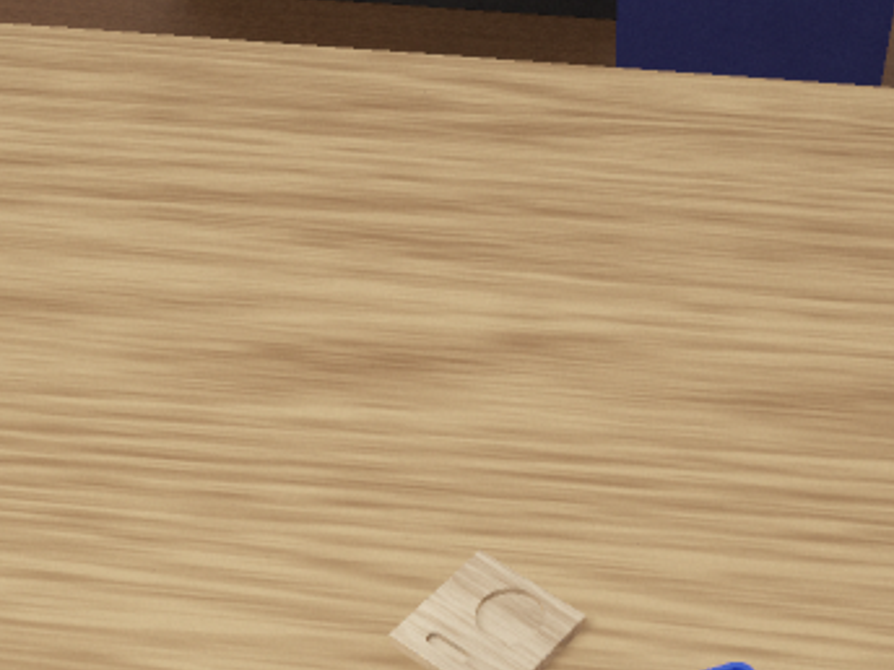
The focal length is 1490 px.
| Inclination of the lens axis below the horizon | 42° |
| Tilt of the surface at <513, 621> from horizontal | 0° |
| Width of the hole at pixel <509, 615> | 3.2 cm |
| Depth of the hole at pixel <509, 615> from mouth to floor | 0.4 cm |
